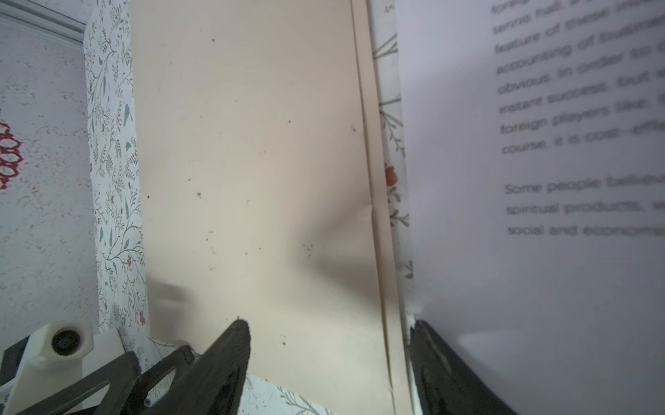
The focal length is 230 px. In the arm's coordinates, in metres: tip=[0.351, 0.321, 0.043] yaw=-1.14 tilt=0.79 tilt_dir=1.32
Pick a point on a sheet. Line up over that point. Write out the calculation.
Sheet: pixel (534, 98)
Where the gripper would land: (356, 312)
Error right in the picture ≈ 0.065 m
Error up in the picture ≈ 0.081 m
Picture right, in the arm's axes = (cos(yaw), sin(yaw)) = (cos(-1.14), sin(-1.14)) = (0.418, -0.909)
Picture up, in the arm's axes = (-sin(yaw), cos(yaw)) = (0.909, 0.418)
Move = error right × picture right + error up × picture up = 0.065 × (0.418, -0.909) + 0.081 × (0.909, 0.418) = (0.101, -0.025) m
New position = tip + move = (0.351, 0.321) + (0.101, -0.025) = (0.452, 0.296) m
Distance to move = √(0.101² + (-0.025)²) = 0.104 m
Lined up before moving (within 0.02 m)? 0.104 ≥ 0.02, so no
